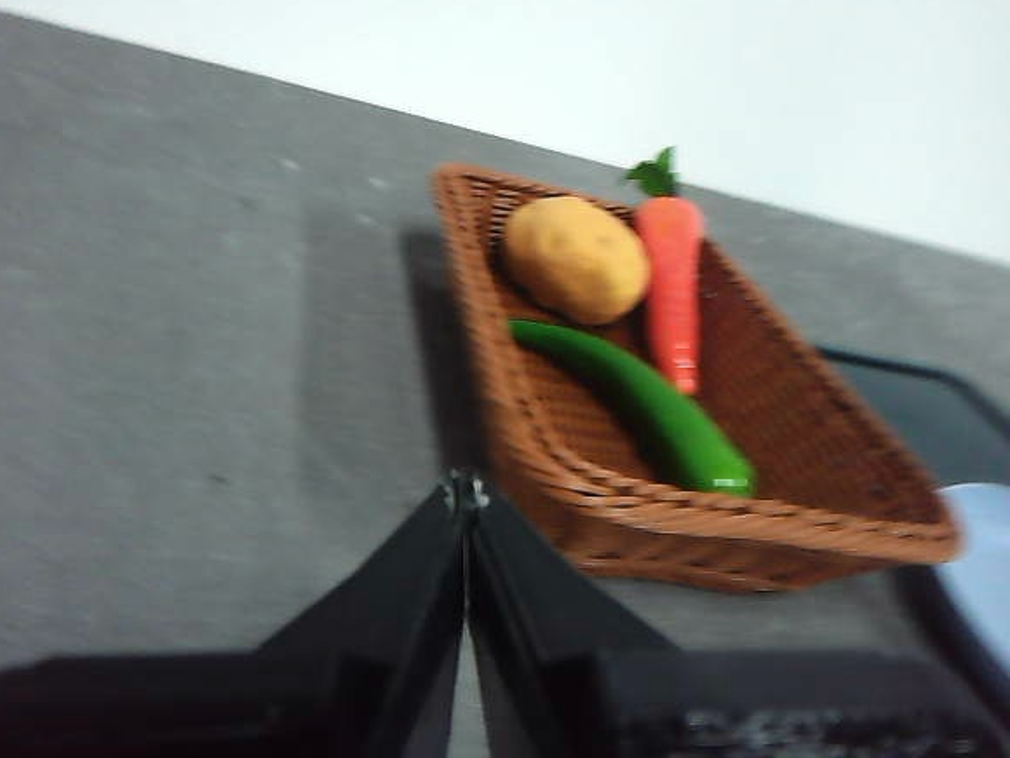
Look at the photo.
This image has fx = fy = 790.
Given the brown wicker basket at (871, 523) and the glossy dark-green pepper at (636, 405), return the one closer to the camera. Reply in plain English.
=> The brown wicker basket is nearer the lens.
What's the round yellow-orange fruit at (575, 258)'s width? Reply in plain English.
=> I'd estimate 0.064 metres.
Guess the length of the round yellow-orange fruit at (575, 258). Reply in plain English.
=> It's 0.092 metres long.
